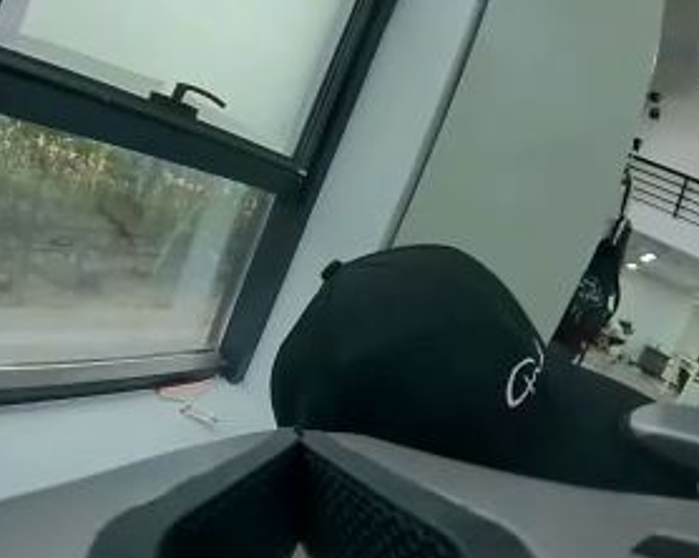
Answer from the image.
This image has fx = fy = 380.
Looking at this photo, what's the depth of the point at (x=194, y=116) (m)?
Approximately 0.728 metres.
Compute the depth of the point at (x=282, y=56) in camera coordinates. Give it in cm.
About 84.4 centimetres.
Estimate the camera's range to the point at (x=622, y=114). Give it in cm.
Approximately 67.6 centimetres.
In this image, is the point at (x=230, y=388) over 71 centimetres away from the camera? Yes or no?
Yes
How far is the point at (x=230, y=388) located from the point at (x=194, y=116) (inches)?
It comes to 31.4 inches.
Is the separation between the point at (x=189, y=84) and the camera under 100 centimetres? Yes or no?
Yes
